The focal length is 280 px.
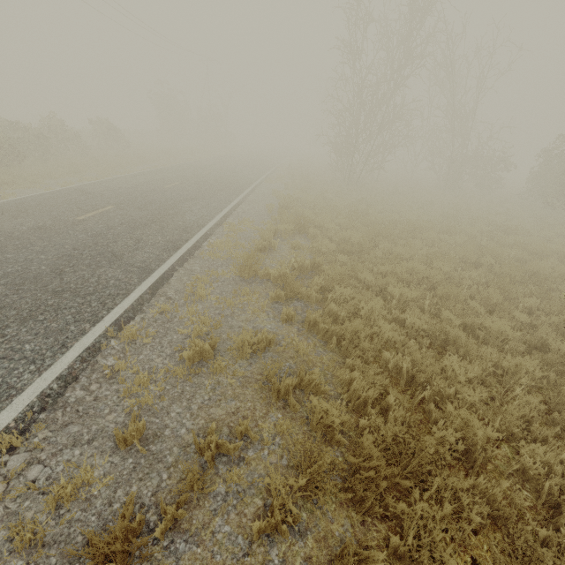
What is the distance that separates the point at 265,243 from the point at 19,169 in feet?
50.4

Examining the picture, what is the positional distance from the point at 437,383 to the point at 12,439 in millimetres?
5214

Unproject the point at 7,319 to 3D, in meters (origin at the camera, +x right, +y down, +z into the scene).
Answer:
(-4.26, 0.57, 4.38)

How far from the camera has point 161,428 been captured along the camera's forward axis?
332 centimetres

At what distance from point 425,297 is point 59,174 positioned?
18.1m

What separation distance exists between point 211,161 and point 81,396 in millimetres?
26219

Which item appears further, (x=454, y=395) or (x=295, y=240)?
(x=295, y=240)

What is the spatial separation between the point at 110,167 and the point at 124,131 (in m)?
22.6

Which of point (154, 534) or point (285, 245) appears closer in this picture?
point (154, 534)

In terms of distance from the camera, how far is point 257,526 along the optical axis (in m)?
2.46

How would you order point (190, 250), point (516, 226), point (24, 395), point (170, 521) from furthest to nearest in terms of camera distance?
point (516, 226), point (190, 250), point (24, 395), point (170, 521)

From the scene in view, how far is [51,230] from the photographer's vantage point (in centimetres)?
753

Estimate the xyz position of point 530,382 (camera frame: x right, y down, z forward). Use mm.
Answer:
(3979, 1610, 4539)

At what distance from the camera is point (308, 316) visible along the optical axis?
5.12 m

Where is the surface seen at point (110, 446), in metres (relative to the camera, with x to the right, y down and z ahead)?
(-1.88, 1.79, 3.09)

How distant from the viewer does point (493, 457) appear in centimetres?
362

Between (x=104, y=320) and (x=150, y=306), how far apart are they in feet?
2.71

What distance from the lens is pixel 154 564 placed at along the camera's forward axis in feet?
7.55

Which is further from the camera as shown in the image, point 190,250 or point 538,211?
point 538,211

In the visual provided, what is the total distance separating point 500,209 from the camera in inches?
702

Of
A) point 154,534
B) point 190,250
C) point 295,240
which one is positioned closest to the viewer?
point 154,534
